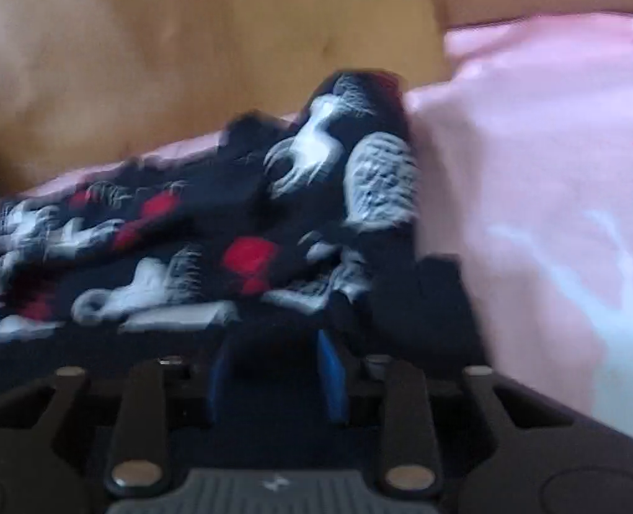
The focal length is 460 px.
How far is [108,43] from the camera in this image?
443 mm

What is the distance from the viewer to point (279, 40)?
440 millimetres

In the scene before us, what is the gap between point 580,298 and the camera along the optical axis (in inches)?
8.35

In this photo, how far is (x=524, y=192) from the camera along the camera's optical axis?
0.285m

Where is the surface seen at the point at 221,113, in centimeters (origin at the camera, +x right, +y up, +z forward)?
(-10.3, 16.0, 49.4)

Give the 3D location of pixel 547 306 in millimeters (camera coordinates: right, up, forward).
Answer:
(118, -24, 215)

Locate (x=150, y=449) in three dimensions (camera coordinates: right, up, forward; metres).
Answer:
(-0.025, -0.030, 0.064)

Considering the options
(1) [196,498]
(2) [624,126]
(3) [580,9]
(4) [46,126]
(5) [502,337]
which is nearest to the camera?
(1) [196,498]

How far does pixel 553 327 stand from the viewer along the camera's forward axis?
0.205m

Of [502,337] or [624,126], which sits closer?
[502,337]

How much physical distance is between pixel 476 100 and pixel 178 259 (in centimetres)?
29.5

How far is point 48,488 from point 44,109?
580 mm

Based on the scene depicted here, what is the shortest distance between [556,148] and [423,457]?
1.027ft

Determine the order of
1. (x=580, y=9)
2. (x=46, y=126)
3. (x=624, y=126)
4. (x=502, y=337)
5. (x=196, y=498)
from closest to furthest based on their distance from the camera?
(x=196, y=498) → (x=502, y=337) → (x=624, y=126) → (x=580, y=9) → (x=46, y=126)

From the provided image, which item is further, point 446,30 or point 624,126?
point 446,30

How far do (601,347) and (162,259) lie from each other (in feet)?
0.860

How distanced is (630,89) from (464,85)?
16.7 cm

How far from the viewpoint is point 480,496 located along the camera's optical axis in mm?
56

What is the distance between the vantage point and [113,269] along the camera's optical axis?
11.85 inches

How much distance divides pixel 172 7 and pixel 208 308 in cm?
34.4

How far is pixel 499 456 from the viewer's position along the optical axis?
6.3 cm

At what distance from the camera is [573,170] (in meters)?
0.286
